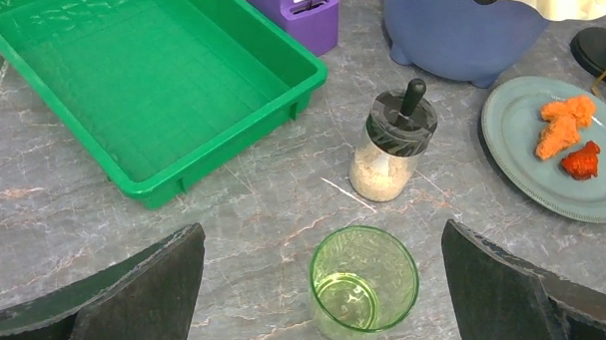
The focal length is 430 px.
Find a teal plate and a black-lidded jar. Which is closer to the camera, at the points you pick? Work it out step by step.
Teal plate: at (603, 198), depth ≈ 49.9 cm
Black-lidded jar: at (397, 134), depth ≈ 37.6 cm
Comparison: 37.6 < 49.9
Closer to the camera: black-lidded jar
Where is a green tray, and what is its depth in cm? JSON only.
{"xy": [168, 73], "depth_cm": 50.9}
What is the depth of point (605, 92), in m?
0.620
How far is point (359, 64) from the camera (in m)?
0.572
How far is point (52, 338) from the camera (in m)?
0.066
